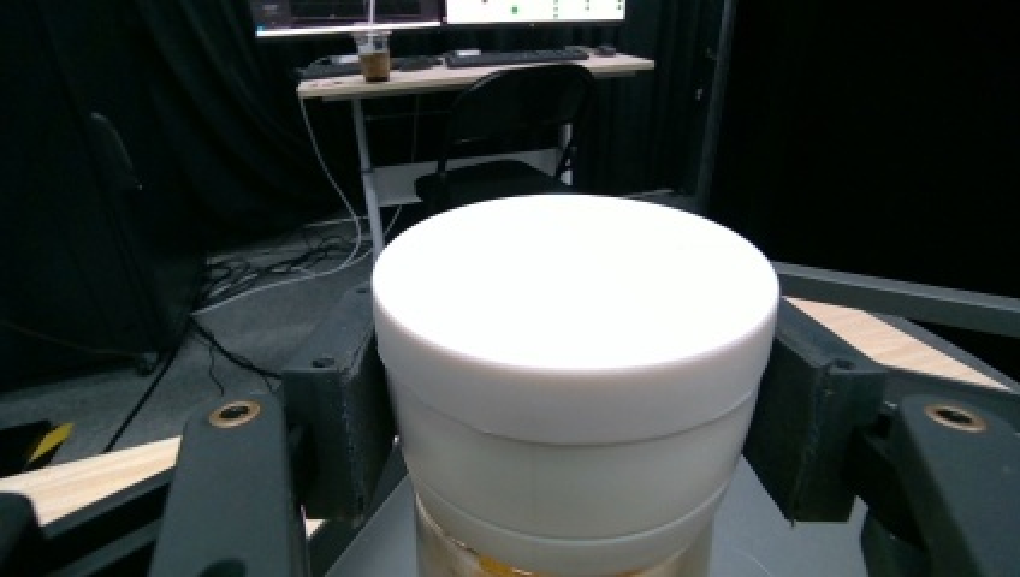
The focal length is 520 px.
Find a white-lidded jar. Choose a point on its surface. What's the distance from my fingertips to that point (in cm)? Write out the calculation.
Where the fingertips would meet: at (553, 324), depth ~ 11.4 cm
White-lidded jar: at (576, 373), depth ~ 5.5 cm
Ahead = object depth - fingertip depth = 5.5 - 11.4 = -5.9 cm
Right of the fingertips ~ -0.3 cm
Down from the fingertips ~ 0.1 cm
Total distance = sqrt(ahead**2 + right**2 + down**2) = sqrt((-5.9)**2 + (-0.3)**2 + 0.1**2) = 5.9 cm
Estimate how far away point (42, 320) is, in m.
1.331
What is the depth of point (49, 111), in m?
1.160
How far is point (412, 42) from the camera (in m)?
1.847
